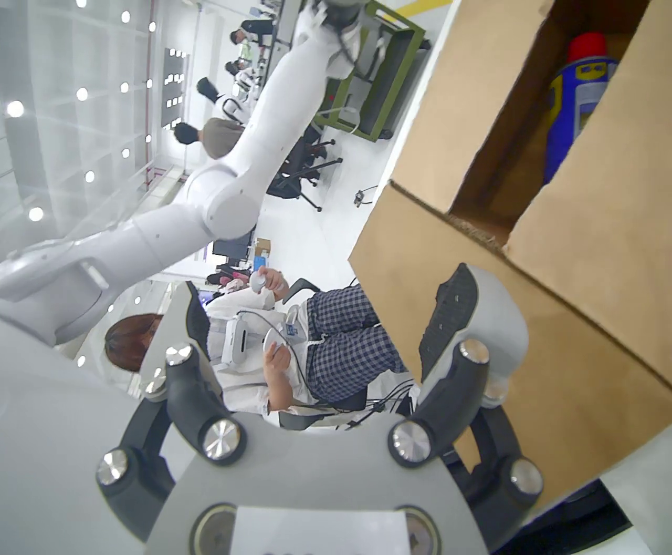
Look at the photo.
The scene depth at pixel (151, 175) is 5423 millimeters.
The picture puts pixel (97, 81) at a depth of 3953 millimeters.
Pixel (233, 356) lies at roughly 840 millimeters from the camera.
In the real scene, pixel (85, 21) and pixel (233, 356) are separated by 6066 millimeters, point to point.
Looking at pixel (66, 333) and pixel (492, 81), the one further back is pixel (66, 333).
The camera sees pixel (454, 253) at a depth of 206 millimeters.
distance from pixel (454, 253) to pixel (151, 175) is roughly 6888 millimeters
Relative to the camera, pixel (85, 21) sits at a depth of 3394 millimeters.
